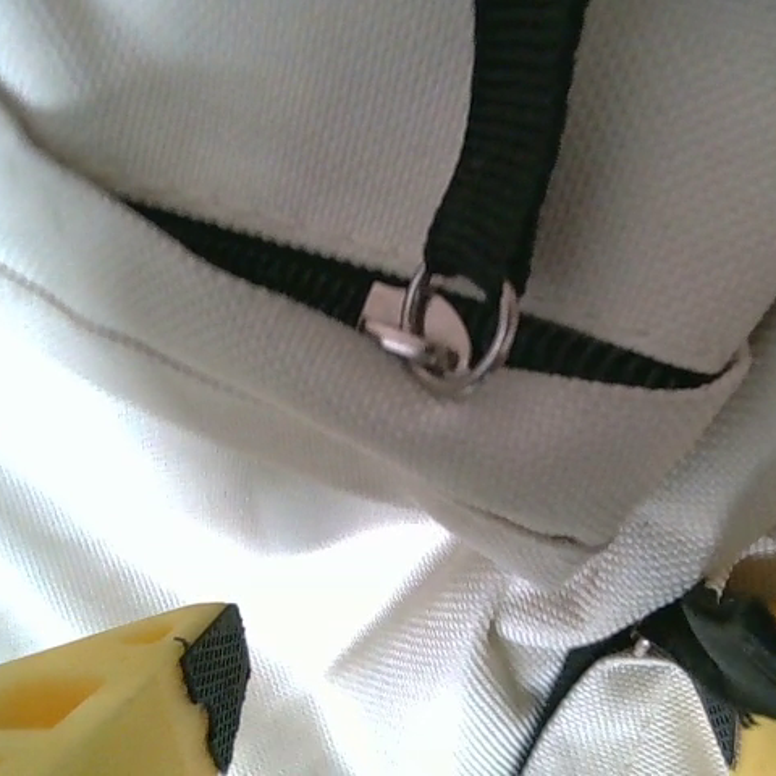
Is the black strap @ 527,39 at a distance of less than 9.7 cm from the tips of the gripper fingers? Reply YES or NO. YES
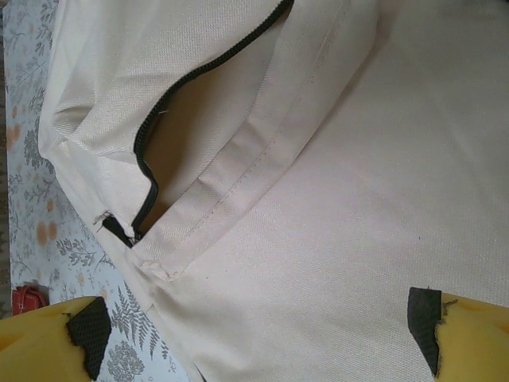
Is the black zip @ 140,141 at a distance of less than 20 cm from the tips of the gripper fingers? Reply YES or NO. YES
